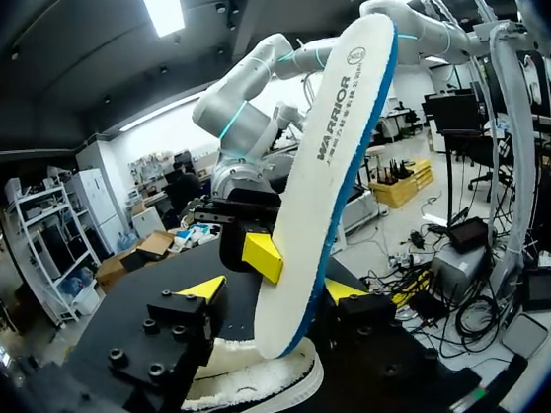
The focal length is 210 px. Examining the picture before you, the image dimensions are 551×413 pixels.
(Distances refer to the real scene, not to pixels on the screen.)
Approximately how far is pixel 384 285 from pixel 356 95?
4.344 ft

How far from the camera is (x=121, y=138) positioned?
150.83 inches

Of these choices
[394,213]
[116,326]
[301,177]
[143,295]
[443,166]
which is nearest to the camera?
[301,177]

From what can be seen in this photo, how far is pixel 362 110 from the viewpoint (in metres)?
0.079

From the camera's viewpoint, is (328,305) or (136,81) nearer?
(328,305)

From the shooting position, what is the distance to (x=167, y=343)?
56 millimetres

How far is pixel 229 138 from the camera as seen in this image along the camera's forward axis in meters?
0.346

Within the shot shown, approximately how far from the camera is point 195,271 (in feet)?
1.653

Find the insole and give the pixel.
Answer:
(326, 171)

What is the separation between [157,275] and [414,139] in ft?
19.722

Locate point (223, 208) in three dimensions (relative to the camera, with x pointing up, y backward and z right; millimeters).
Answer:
(-3, -213, -54)

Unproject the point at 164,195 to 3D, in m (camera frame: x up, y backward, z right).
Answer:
(0.244, -4.108, -2.426)

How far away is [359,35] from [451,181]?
1578 millimetres

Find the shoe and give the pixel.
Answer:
(252,391)

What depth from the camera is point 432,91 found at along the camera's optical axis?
425.8 cm

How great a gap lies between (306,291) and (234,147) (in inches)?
11.98

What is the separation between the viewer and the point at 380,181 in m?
2.036

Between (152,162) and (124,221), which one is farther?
(152,162)

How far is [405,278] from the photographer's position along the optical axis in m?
1.064
